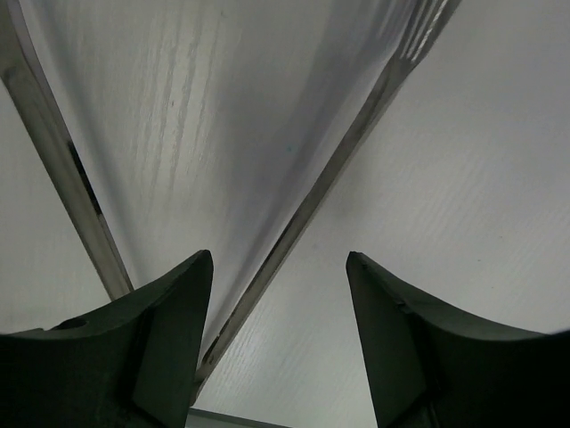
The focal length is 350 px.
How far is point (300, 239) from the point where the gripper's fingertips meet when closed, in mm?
26

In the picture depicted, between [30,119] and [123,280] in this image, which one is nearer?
[30,119]

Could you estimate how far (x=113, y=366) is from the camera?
6.5 cm

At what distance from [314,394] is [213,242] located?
13.4cm

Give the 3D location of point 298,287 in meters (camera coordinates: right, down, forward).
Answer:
(0.007, 0.038, 0.187)

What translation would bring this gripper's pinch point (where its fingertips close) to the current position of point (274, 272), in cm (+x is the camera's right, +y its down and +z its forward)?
(-0.4, 0.9, 3.3)

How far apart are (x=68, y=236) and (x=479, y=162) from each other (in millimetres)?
197

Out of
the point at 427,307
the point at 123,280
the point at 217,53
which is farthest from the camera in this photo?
the point at 123,280

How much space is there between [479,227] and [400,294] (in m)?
0.100

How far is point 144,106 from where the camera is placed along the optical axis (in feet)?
0.459

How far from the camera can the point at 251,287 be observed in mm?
186

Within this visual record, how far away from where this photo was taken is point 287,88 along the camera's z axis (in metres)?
0.138

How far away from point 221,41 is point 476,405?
5.26 inches

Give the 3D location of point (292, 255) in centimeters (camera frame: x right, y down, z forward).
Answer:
(0.3, 1.9, 17.7)

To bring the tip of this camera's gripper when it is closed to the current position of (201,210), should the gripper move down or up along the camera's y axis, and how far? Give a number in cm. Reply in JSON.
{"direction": "up", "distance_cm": 2.2}

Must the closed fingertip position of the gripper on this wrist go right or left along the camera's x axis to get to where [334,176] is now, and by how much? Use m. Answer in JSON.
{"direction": "right", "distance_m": 0.024}

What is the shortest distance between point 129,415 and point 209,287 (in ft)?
0.239

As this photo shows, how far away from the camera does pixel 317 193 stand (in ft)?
0.527

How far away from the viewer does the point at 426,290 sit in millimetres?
190

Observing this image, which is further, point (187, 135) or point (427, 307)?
point (187, 135)

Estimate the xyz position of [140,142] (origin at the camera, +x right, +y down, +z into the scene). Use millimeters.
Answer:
(-62, -32, 147)

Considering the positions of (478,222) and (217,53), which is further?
(478,222)

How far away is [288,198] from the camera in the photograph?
161 millimetres

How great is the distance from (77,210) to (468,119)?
7.10 inches

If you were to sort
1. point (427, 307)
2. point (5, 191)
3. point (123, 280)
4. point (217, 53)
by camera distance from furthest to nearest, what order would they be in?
point (123, 280), point (5, 191), point (217, 53), point (427, 307)

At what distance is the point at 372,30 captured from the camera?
129 mm

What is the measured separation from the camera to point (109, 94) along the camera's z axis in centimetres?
13.7
